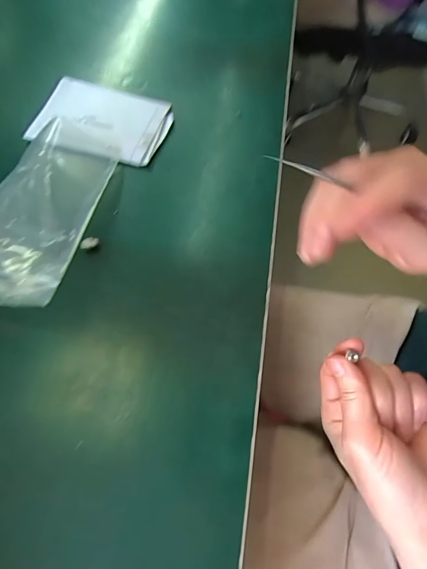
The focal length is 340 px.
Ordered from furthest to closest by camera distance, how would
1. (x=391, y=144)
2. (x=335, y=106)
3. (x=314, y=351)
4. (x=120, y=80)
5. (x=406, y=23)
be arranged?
1. (x=391, y=144)
2. (x=335, y=106)
3. (x=406, y=23)
4. (x=314, y=351)
5. (x=120, y=80)

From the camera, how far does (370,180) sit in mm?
158

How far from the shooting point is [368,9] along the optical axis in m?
0.887

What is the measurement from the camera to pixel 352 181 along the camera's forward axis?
0.528 ft

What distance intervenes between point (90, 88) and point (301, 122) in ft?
3.802

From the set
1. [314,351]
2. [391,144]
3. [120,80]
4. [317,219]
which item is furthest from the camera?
[391,144]

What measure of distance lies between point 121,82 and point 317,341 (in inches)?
13.40

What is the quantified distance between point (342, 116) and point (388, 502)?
1444 mm

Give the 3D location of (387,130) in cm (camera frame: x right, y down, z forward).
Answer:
(70.5, -62.6, 138.8)

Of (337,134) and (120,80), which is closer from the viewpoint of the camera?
(120,80)

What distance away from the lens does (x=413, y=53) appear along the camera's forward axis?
918 millimetres

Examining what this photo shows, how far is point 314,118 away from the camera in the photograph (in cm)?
128.9

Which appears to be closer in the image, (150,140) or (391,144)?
(150,140)

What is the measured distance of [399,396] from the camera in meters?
0.207

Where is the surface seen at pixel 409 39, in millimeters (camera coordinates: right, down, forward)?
(523, -653, 911)

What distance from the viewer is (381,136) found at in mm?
1398

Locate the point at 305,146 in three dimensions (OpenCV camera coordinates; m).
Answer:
(0.370, -0.553, 1.376)

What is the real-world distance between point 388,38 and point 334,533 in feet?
3.654

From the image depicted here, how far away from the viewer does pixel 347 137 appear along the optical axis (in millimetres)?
1393

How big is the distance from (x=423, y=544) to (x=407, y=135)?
1.458m

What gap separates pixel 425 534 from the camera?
174 millimetres

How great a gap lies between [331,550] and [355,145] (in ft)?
4.834

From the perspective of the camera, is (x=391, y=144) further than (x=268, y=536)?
Yes
